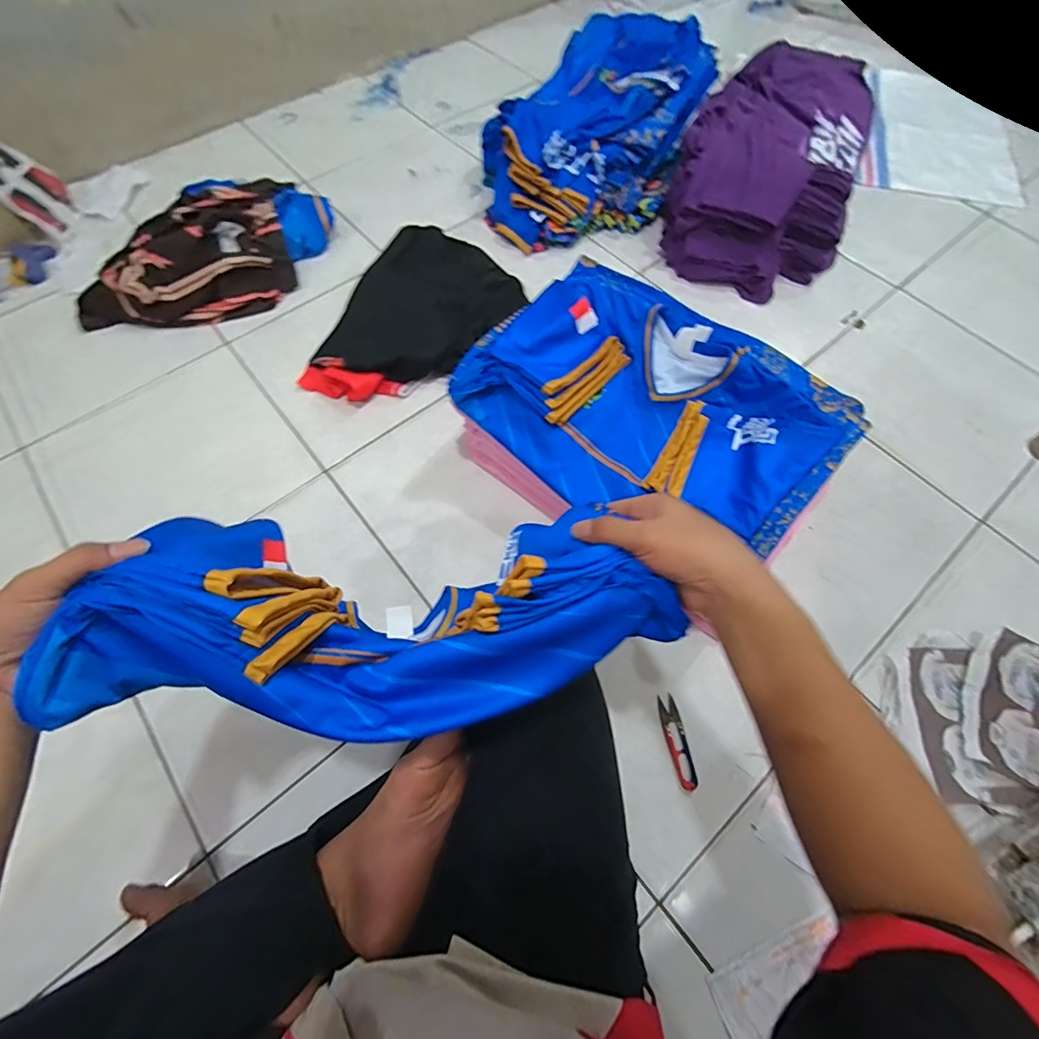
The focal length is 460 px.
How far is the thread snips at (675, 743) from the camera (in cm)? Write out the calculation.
Edges: (665, 699), (690, 793)
True size ≈ 13.4 cm
Apparent size = √((690 - 665)² + (793 - 699)²) = 97 px
Depth = focal length · true size / apparent size = 460 · 13.4 / 97 = 63.5 cm
